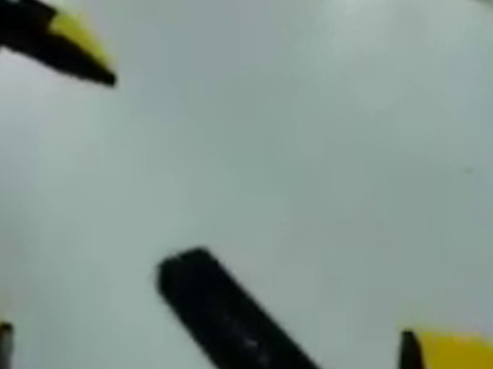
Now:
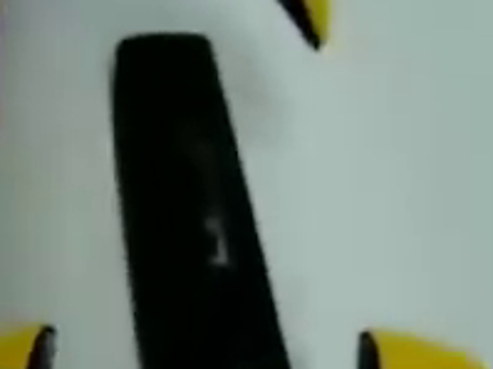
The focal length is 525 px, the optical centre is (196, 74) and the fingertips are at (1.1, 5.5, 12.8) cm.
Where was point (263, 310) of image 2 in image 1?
[305, 364]
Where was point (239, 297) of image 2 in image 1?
[287, 364]
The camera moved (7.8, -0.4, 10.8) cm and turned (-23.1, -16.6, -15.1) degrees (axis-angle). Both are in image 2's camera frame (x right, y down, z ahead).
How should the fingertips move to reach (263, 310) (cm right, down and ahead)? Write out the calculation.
Match in image 1: (305, 364)
Lens distortion: noticeable, but triangulation still works here
With the camera's turn undone = (305, 364) rotated by (23.1, 16.6, 15.1) degrees = (399, 177)
Parallax in x = 399 - 263 = 136 px
Pixels from centre = 399 - 196 = 203 px
Depth = (focal length × move right - pixels from centre × move ahead) / parallax = (525 × 7.8 - 203 × 10.8) / 136 = (4095 - 2192.4) / 136 = 1902.6 / 136 = 14.0 cm
Right of the camera ≈ 1.9 cm
Down from the camera ≈ 6.8 cm
From the fingertips = (right, down, depth) - fingertips = (1.9, 6.8, 14.0) - (1.1, 5.5, 12.8) = (0.8, 1.3, 1.2) cm
Between the fingers? maybe
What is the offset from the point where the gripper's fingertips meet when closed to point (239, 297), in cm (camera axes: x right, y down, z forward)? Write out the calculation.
Match in image 1: (287, 364)
Lens distortion: noticeable, but triangulation still works here
With the camera's turn undone = (287, 364) rotated by (23.1, 16.6, 15.1) degrees = (382, 171)
Parallax in x = 382 - 239 = 143 px
Pixels from centre = 382 - 196 = 186 px
Depth = (focal length × move right - pixels from centre × move ahead) / parallax = (525 × 7.8 - 186 × 10.8) / 143 = (4095 - 2008.8) / 143 = 2086.2 / 143 = 14.6 cm
Right of the camera ≈ 1.3 cm
Down from the camera ≈ 6.6 cm
From the fingertips = (right, down, depth) - fingertips = (1.3, 6.6, 14.6) - (1.1, 5.5, 12.8) = (0.2, 1.1, 1.8) cm
Between the fingers? no
